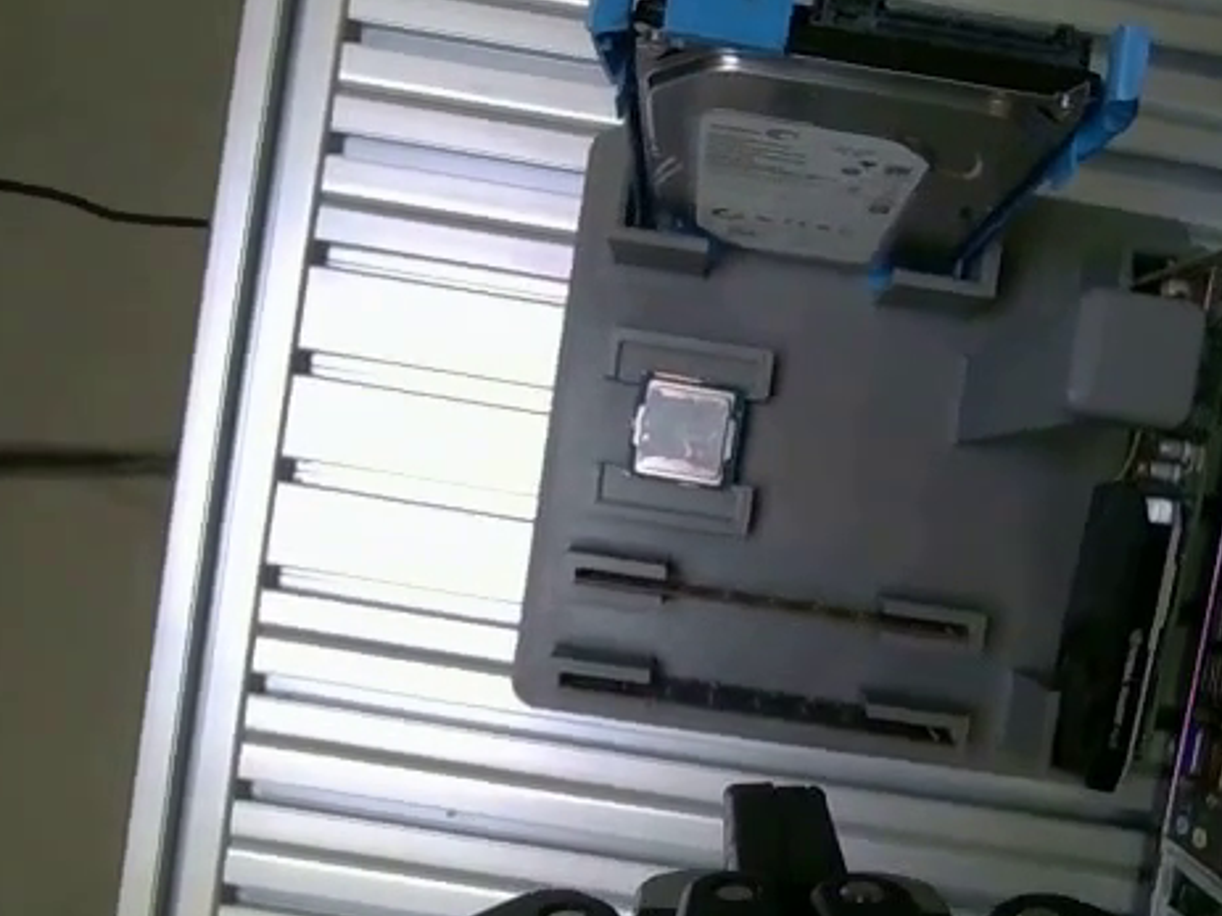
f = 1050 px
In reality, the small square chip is 3.5 cm wide.
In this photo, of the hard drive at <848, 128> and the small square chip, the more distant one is the small square chip.
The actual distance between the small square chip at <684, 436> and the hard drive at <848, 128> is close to 13.4 cm.
